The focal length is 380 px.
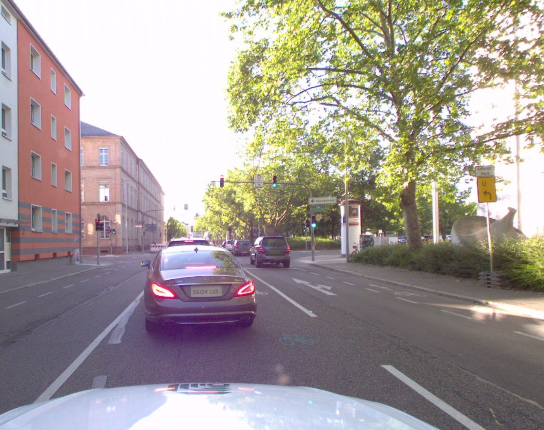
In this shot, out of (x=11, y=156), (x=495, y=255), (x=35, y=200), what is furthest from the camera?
(x=35, y=200)

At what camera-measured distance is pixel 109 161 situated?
42116mm

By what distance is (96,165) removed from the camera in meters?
41.7

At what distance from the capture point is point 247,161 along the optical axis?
51.0m

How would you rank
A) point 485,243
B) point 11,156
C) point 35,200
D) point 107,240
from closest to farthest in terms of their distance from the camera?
point 485,243 → point 11,156 → point 35,200 → point 107,240

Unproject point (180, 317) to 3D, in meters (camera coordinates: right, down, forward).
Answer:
(-1.37, 1.48, 5.38)

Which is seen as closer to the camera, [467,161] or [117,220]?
[467,161]

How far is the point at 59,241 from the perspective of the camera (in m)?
21.1

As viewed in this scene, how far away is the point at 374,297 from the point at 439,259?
577 cm

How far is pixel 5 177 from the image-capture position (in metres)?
15.5

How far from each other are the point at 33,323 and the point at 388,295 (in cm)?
896

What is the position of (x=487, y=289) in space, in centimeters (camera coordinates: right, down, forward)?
(570, 208, 1200)

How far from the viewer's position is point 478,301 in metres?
10.5

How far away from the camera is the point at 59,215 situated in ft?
70.2

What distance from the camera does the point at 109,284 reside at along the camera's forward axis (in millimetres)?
13190

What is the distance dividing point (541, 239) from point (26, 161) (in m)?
20.3

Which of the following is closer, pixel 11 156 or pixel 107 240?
pixel 11 156

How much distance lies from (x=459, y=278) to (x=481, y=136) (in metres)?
5.68

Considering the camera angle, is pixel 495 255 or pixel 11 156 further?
pixel 11 156

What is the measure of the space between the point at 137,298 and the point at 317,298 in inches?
187

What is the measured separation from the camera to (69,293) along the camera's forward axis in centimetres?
1079

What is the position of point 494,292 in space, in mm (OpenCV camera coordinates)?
(5568, 2053, 11406)

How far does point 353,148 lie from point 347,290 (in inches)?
435
